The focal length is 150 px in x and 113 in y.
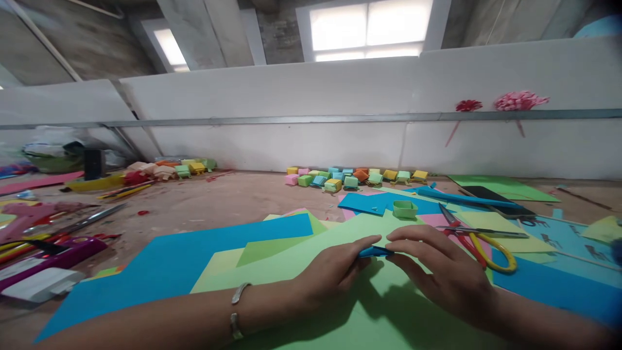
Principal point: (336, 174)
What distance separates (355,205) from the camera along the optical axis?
41.5 centimetres

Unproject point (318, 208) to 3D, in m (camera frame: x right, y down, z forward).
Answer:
(-0.049, 0.119, 0.410)

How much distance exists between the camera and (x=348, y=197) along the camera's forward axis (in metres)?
0.462

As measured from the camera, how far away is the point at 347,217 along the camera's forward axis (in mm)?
370

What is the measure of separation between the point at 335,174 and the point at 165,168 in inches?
28.55

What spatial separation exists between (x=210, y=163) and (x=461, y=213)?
992 millimetres

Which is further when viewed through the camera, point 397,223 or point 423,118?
point 423,118

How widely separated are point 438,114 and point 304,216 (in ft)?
1.821

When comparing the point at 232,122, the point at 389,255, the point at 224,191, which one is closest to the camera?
the point at 389,255

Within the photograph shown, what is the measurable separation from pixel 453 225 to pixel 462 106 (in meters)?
0.461

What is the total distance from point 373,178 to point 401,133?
0.248 meters

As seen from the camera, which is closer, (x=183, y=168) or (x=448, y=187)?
(x=448, y=187)

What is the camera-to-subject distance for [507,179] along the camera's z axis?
1.816ft

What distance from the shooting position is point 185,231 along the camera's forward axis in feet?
1.152

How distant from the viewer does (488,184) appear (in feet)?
1.667

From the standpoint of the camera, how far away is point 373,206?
404mm

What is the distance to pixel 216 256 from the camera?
27.8cm

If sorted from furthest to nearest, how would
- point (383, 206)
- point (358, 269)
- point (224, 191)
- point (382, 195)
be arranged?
1. point (224, 191)
2. point (382, 195)
3. point (383, 206)
4. point (358, 269)

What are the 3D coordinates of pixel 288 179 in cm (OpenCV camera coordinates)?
(-17.0, 2.1, 54.4)

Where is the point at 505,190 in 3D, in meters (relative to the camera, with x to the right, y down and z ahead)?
(0.508, 0.062, 0.465)

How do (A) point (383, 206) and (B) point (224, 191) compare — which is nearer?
(A) point (383, 206)

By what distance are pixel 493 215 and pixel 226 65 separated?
7.314ft

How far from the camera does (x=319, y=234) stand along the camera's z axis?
1.039 ft
